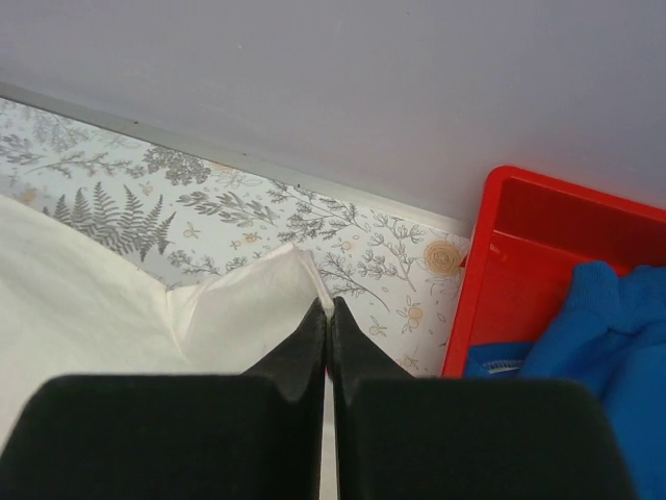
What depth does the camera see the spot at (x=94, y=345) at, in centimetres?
31 cm
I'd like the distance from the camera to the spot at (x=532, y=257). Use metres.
0.40 m
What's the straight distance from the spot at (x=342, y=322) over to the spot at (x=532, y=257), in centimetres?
35 cm
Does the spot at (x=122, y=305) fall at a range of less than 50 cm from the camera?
yes
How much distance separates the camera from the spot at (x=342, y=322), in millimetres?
114 mm
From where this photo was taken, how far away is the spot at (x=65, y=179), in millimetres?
436 mm
